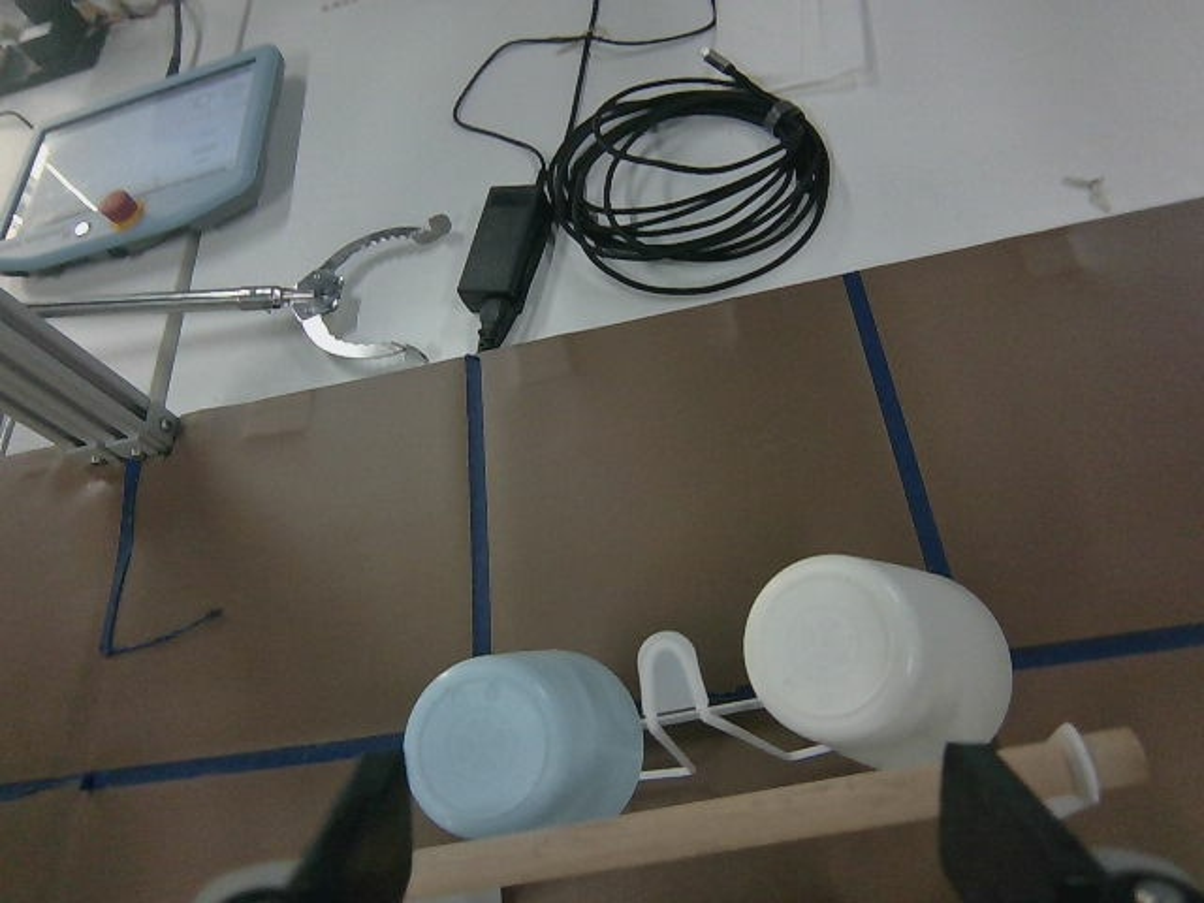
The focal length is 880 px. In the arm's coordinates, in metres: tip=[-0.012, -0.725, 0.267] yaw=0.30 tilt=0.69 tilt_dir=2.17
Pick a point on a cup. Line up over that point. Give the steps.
Cup: pixel (879, 659)
Where the gripper would land: (734, 832)
Gap right in the image ≈ 0.045 m
Gap up in the image ≈ 0.049 m
Image right, in the arm's axes = (cos(yaw), sin(yaw)) = (cos(0.30), sin(0.30)) = (0.955, 0.296)
Image up, in the arm's axes = (-sin(yaw), cos(yaw)) = (-0.296, 0.955)
Move = gap right × image right + gap up × image up = 0.045 × (0.955, 0.296) + 0.049 × (-0.296, 0.955) = (0.028, 0.060) m
New position = tip + move = (-0.012, -0.725) + (0.028, 0.060) = (0.016, -0.665) m
Distance to move = √(0.028² + 0.060²) = 0.066 m
Lined up to begin with (within 0.02 m)? 0.066 ≥ 0.02, so no
